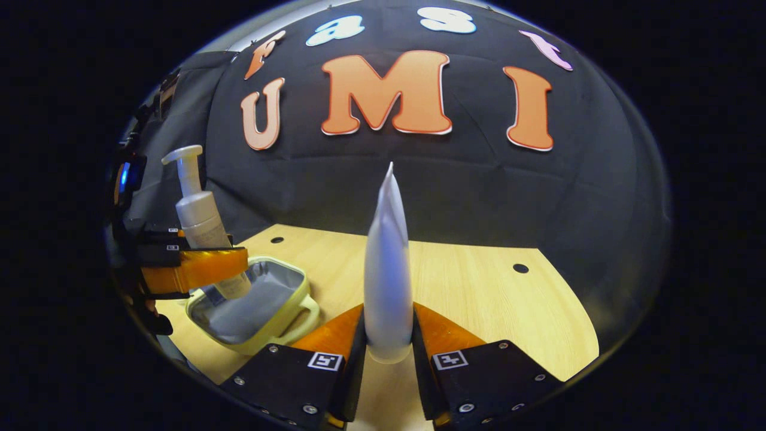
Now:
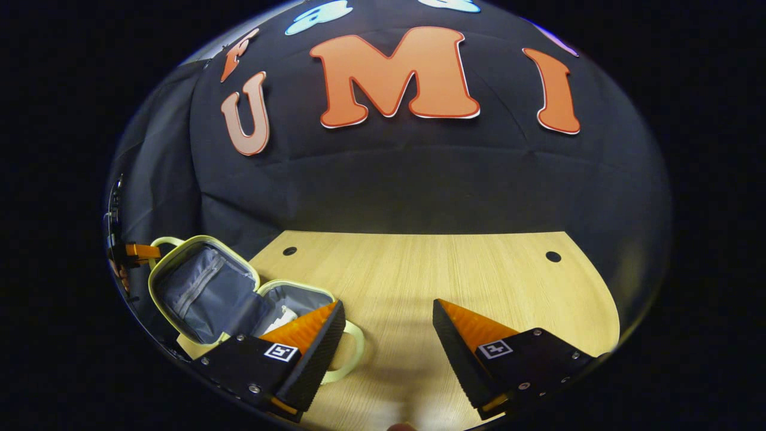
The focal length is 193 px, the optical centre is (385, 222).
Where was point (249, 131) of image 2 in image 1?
[261, 129]
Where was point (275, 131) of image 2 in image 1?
[283, 131]
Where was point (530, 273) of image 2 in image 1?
[495, 281]
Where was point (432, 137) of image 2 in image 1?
[409, 149]
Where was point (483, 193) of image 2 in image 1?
[453, 202]
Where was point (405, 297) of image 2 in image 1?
hidden
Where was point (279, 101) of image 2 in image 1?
[291, 105]
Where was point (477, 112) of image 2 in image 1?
[449, 129]
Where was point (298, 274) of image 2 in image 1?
[279, 258]
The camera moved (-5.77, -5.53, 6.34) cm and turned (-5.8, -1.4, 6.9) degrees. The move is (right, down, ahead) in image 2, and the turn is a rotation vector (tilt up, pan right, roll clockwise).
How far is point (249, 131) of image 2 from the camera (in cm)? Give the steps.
In image 1: (261, 129)
Lens distortion: too large to triangulate
Estimated depth ≈ 43.7 cm
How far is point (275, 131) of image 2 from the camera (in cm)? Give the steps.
In image 1: (283, 131)
Lens distortion: too large to triangulate
Estimated depth ≈ 43.0 cm
